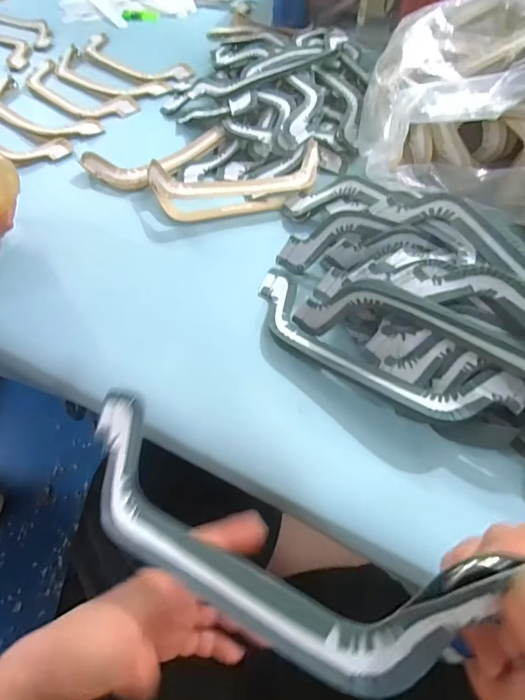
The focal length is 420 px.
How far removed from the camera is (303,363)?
433mm

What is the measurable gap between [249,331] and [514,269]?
0.25 m

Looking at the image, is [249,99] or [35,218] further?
[249,99]

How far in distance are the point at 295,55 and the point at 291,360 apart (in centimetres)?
48.4

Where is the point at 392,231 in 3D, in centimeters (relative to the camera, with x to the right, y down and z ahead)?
(13.2, -12.5, 43.4)

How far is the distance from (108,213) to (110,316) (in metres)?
0.16

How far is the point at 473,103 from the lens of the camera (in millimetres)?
422

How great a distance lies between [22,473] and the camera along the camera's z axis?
1.02 m

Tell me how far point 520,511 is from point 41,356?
0.47 metres

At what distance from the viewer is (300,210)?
0.51 metres

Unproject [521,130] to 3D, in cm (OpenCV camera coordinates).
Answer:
(29.4, -25.3, 47.9)

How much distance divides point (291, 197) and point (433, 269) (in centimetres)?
21.8

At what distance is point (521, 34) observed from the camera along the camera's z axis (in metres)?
0.42

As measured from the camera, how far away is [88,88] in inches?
26.75

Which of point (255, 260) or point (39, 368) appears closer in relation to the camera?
point (39, 368)

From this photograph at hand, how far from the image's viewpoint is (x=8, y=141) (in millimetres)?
582

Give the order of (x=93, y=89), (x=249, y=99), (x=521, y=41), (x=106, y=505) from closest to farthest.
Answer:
(x=106, y=505)
(x=521, y=41)
(x=249, y=99)
(x=93, y=89)

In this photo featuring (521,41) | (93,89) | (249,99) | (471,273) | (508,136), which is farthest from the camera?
(93,89)

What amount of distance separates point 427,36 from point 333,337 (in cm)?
35.7

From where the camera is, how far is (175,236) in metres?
0.52

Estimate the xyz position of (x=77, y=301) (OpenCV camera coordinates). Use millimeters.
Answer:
(-214, -57, 462)

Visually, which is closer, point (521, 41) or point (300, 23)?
point (521, 41)

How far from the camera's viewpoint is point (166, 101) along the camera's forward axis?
25.21 inches
